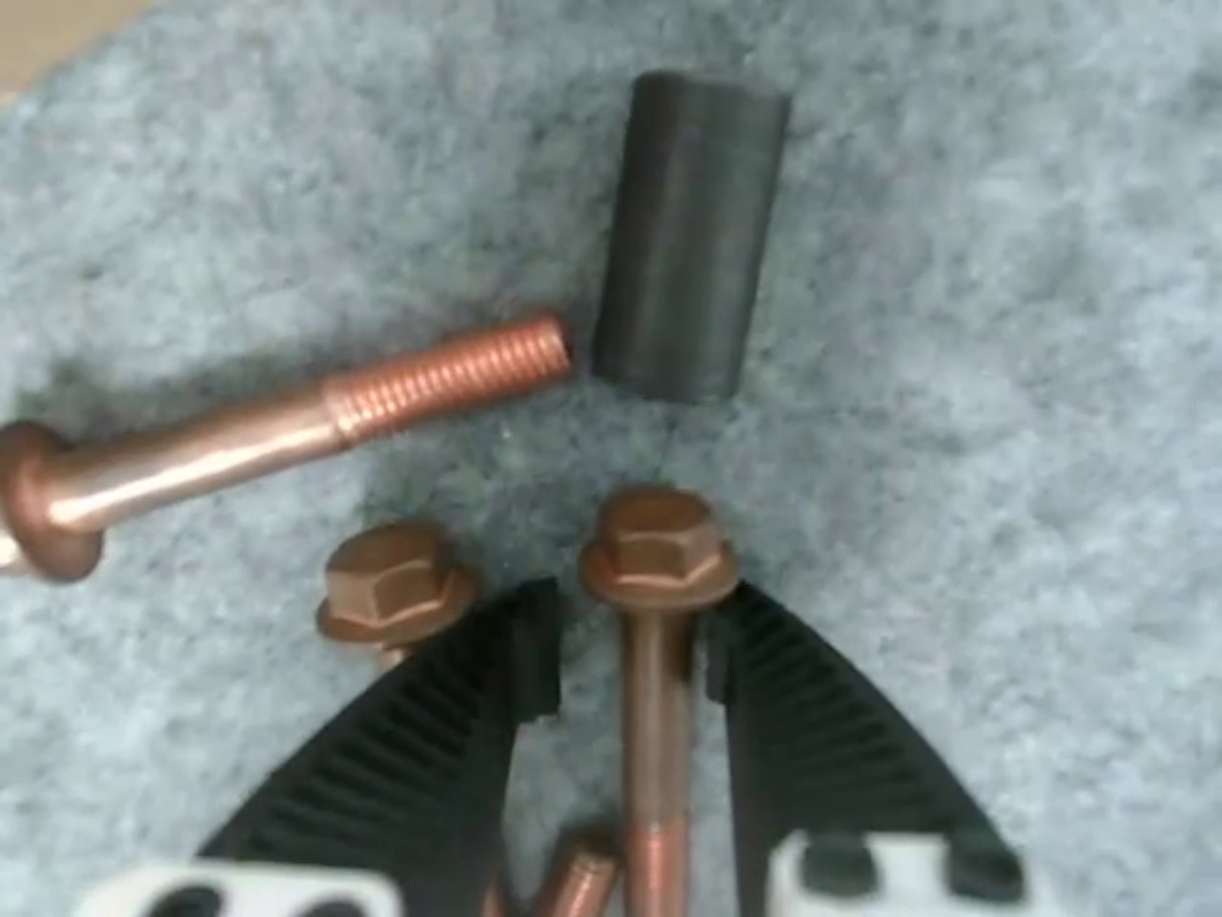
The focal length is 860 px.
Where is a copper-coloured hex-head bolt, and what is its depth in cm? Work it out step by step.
Position in the image: (396, 581)
Opposite edges: (327, 571), (474, 597)
Size in the image = sqrt((474 - 327)^2 + (597 - 571)^2) = 149 px
Physical size: about 1.8 cm
Depth = focal length * physical size / size in the image = 860 * 1.8 / 149 = 10.4 cm
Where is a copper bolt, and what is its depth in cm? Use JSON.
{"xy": [62, 491], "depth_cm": 10.1}
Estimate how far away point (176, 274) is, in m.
0.11
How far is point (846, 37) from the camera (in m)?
0.10
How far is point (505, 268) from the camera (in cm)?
10.9
